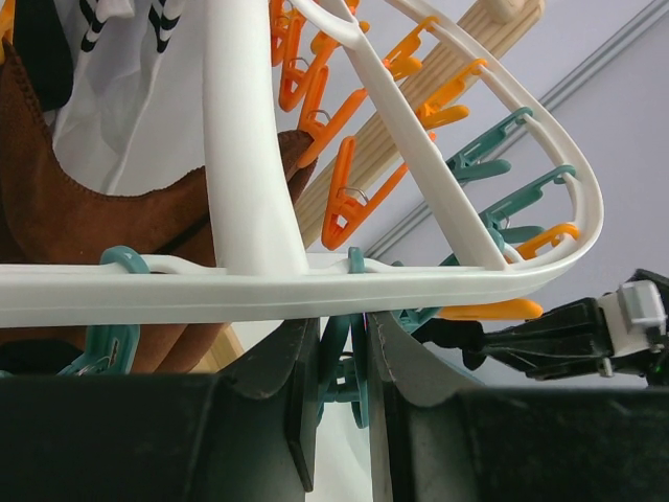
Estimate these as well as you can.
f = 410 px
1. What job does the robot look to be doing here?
handling clips on a drying hanger
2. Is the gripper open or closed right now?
mostly closed, around a teal clip
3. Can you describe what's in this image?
A dark gripper is at a teal clip on a white plastic hanging rack with orange and teal clips, with brown fabric behind it and another robot arm at the right.
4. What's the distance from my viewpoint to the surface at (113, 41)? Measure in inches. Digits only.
10.1
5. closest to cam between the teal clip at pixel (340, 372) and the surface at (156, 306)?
surface at (156, 306)
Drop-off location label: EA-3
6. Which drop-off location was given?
EA-3
